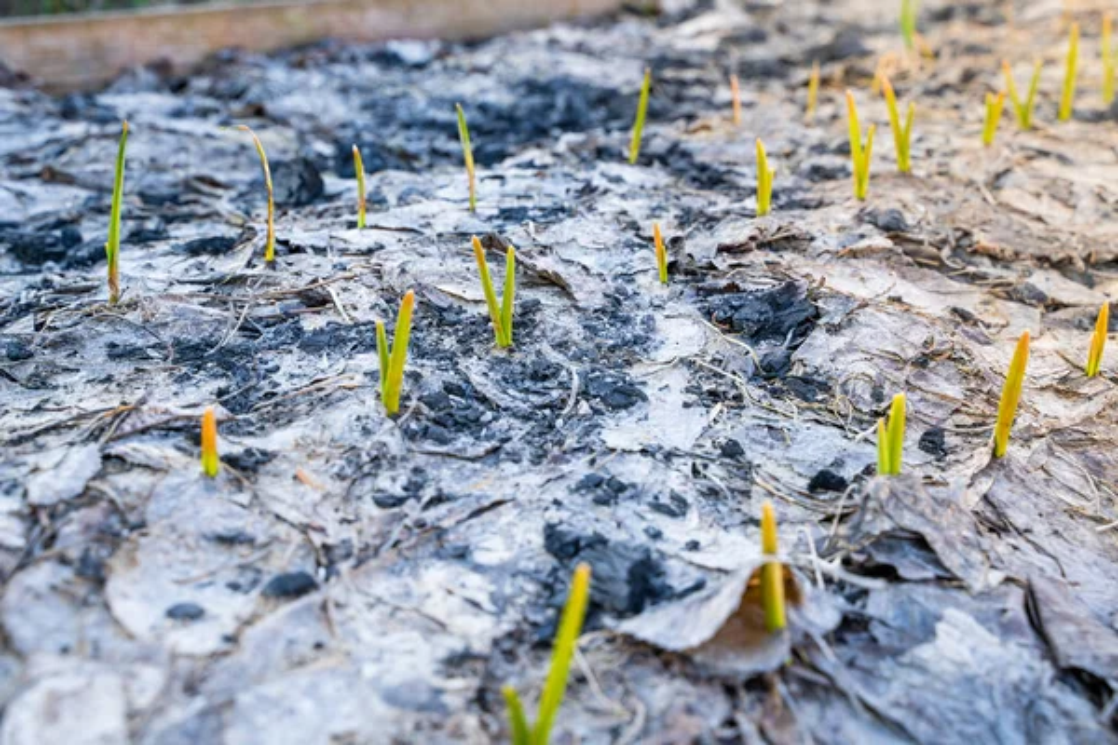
Q1. Tell me the actual length of the green sprout at <116, 222>.
A1. 75 millimetres.

